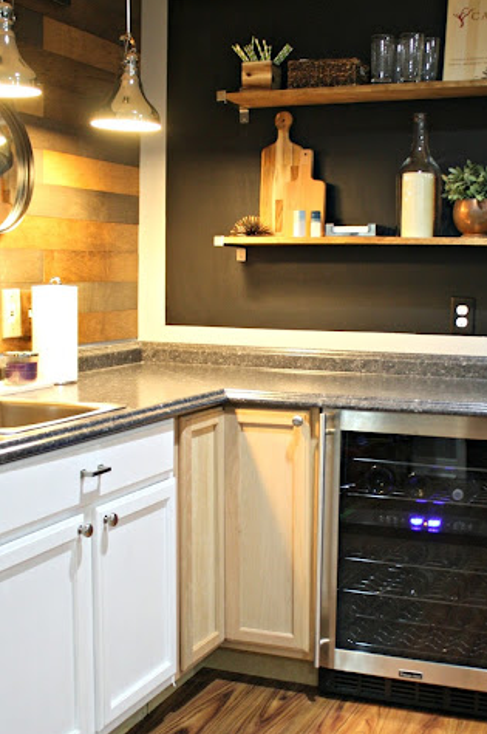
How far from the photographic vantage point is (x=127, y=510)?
2481 millimetres

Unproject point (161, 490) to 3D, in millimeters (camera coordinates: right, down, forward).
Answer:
(-217, 326, 2657)

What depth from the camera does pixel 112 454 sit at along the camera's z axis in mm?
2418

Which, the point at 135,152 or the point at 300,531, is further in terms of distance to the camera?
the point at 135,152

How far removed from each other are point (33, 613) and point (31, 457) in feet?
1.09

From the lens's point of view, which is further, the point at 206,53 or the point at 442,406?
the point at 206,53

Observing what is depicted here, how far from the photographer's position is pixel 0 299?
2972 millimetres

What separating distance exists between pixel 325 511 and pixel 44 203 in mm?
1294

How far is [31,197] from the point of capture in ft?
10.1

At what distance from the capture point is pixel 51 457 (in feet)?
7.15

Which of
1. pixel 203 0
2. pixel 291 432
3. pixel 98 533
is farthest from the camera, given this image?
pixel 203 0

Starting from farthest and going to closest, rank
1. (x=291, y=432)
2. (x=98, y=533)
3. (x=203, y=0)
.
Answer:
1. (x=203, y=0)
2. (x=291, y=432)
3. (x=98, y=533)

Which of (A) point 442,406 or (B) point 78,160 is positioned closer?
(A) point 442,406

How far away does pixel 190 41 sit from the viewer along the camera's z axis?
3657 millimetres

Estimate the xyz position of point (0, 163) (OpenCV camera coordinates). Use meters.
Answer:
(-0.69, -0.58, 2.90)

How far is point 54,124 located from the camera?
321 cm

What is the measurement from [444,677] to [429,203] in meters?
1.46

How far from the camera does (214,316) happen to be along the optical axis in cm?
367

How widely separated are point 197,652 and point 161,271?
1.46m

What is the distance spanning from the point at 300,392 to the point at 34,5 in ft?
4.66

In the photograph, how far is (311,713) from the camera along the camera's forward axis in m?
2.86

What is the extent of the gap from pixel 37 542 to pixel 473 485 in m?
1.26

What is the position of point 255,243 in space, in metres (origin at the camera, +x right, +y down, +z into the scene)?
(0.04, -0.42, 3.47)
